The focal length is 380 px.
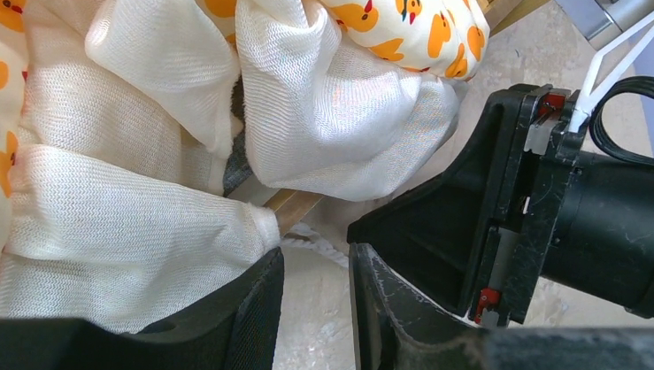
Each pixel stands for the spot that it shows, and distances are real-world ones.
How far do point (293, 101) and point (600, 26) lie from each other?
0.11m

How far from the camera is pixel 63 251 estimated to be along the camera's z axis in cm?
9.7

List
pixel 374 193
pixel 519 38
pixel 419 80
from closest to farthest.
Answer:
pixel 419 80 < pixel 374 193 < pixel 519 38

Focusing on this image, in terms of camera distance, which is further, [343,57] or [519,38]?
[519,38]

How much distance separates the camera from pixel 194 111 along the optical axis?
4.17 inches

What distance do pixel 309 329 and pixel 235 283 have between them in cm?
15.9

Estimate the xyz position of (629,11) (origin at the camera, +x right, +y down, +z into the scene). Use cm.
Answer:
(9.7, -5.6, 11.7)

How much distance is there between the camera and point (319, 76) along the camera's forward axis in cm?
10.7

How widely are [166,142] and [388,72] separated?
3.17 inches

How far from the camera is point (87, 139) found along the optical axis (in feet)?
0.33

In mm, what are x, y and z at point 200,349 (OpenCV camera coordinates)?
(-18, 24, 55)

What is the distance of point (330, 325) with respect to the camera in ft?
0.83

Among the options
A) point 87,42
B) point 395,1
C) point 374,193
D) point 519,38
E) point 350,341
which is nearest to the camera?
point 87,42

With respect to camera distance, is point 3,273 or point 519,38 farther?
point 519,38

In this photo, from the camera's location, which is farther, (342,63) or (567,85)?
(567,85)

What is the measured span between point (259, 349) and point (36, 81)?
87 mm

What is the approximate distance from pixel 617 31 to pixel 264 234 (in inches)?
5.45

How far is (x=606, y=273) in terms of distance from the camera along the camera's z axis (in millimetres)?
134

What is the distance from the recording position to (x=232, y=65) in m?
0.10

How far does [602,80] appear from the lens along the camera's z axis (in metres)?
0.12

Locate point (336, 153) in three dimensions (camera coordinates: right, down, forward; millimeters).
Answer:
(3, -10, 127)

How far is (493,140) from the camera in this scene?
14.4cm

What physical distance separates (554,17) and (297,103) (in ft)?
1.37
